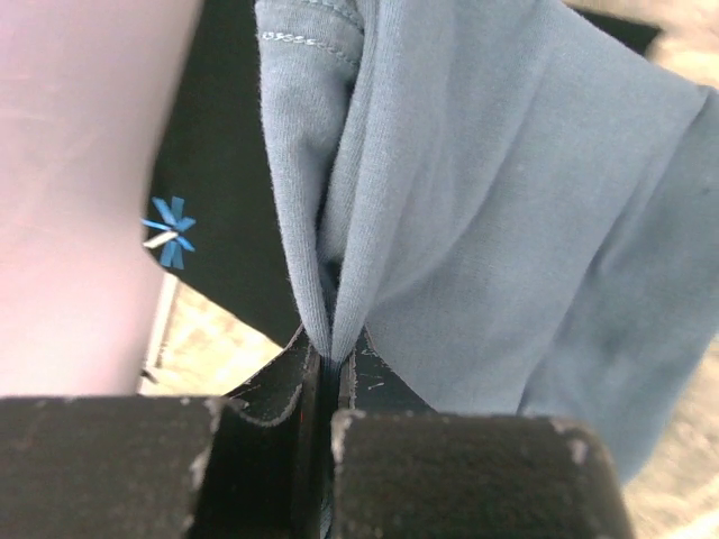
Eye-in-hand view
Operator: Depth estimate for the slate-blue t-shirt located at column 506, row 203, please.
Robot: Around 172 millimetres.
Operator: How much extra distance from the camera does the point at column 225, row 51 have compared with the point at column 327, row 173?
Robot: Around 168 millimetres.
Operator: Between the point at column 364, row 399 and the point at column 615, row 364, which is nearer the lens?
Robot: The point at column 364, row 399.
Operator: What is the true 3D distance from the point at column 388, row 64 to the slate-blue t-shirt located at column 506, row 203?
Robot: Around 91 millimetres.
